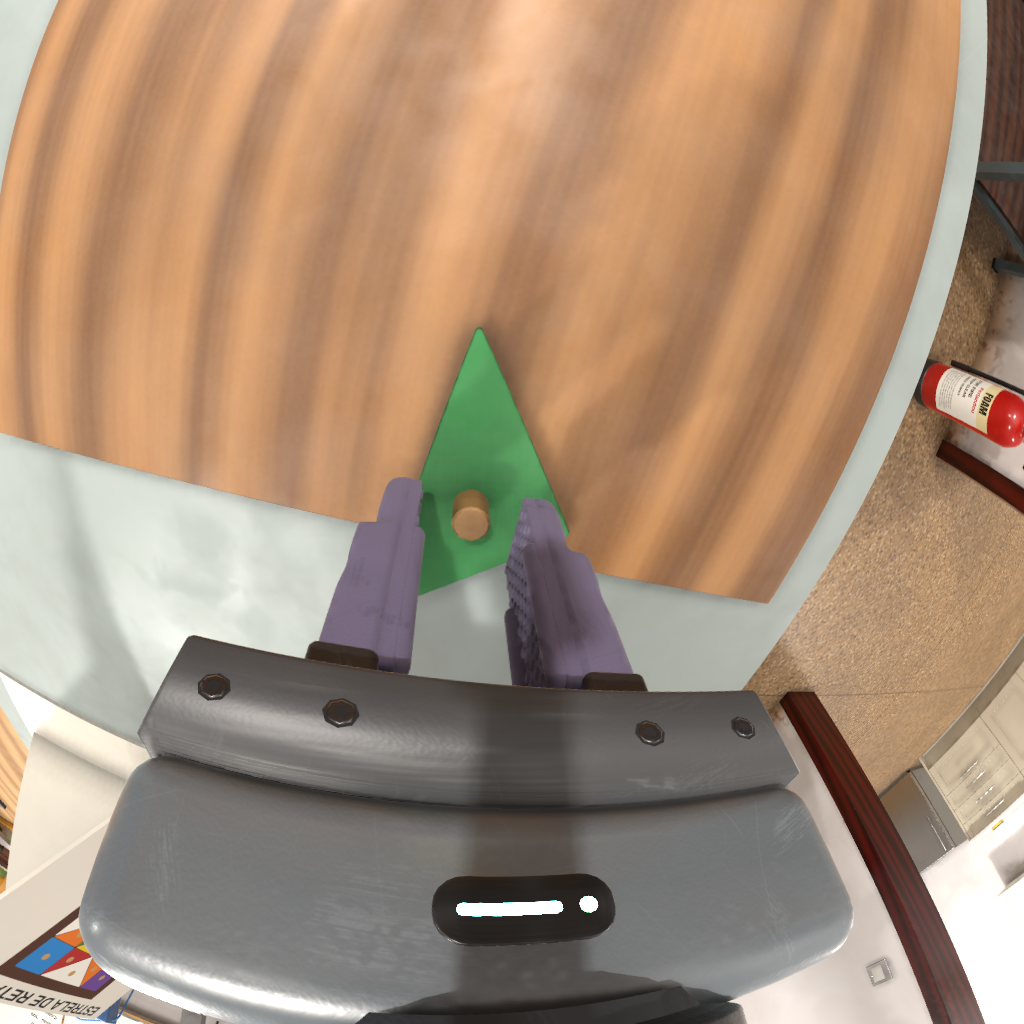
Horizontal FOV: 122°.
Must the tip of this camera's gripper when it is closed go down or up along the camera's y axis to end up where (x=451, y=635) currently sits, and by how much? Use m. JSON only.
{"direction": "down", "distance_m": 0.051}

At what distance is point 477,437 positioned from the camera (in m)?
0.154

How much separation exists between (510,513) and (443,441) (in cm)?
3.5

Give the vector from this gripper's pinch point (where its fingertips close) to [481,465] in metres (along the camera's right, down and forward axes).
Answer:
(0.004, -0.020, 0.006)

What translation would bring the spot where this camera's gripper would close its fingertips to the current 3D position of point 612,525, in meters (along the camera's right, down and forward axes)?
(0.053, 0.000, 0.029)

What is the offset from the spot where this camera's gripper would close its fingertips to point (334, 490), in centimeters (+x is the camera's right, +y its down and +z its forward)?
(-4.9, -1.2, 1.2)

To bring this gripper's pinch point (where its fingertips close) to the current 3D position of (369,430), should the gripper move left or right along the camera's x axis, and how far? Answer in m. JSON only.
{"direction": "left", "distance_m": 0.033}

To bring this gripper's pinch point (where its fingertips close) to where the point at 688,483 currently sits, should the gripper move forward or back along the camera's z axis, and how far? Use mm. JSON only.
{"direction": "forward", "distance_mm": 23}

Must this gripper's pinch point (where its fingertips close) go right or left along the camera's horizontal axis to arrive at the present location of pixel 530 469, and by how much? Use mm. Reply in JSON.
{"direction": "right", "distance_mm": 21}

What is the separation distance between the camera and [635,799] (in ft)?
0.176

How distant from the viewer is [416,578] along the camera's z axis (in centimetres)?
10.2

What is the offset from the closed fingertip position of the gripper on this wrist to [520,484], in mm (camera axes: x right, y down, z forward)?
(17, -14, 11)

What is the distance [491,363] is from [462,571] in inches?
3.05

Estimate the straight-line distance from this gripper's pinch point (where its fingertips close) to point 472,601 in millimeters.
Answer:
61

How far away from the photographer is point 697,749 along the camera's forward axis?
61 millimetres

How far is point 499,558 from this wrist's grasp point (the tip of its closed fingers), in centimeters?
2.9

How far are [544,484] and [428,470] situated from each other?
0.040m

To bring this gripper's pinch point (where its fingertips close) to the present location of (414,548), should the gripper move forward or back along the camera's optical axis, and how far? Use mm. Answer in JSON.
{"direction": "back", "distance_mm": 42}

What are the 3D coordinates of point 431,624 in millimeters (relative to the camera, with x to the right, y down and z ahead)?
(-36, 50, 208)

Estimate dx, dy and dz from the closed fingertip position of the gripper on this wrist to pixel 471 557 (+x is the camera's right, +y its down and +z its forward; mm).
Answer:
(0, 12, 23)
